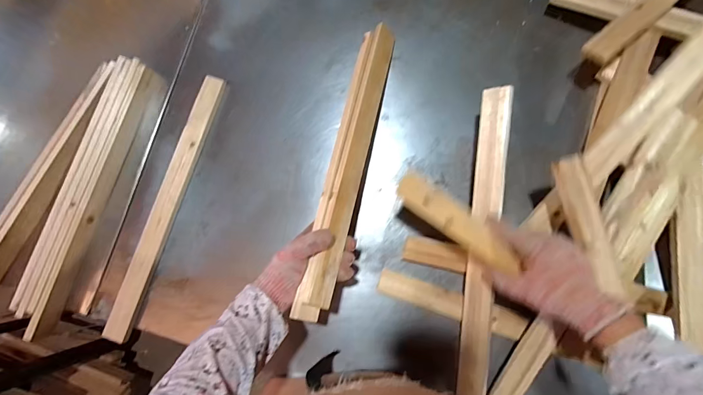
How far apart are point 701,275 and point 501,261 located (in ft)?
0.96

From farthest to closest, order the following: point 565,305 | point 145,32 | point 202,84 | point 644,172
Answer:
point 145,32
point 202,84
point 644,172
point 565,305

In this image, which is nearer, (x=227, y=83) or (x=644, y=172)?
(x=644, y=172)

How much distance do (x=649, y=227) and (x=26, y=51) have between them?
130.3 centimetres

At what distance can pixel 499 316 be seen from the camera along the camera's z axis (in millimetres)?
533

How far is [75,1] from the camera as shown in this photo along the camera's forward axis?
2.302ft

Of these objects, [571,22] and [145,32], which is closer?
[571,22]

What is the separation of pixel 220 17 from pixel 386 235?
0.53 metres

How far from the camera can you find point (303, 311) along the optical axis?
17.67 inches

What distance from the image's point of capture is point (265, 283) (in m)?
0.44

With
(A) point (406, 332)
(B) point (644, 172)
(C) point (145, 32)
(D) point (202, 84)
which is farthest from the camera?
(C) point (145, 32)

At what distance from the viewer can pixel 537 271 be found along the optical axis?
1.356 feet

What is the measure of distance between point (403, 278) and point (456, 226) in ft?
0.48

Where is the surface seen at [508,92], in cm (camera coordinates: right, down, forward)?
(23.4, -15.7, 49.2)

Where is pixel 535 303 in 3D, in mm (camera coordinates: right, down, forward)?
(230, 132, 413)

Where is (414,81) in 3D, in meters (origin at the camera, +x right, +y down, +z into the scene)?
(0.115, -0.213, 0.606)

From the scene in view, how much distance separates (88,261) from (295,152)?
42.1 cm

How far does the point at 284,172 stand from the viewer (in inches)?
23.68

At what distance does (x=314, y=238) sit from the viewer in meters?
0.45

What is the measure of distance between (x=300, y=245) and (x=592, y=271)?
15.05 inches

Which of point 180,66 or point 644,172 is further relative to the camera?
point 180,66

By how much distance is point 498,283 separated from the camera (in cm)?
44.0

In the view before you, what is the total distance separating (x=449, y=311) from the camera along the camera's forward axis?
0.53 m
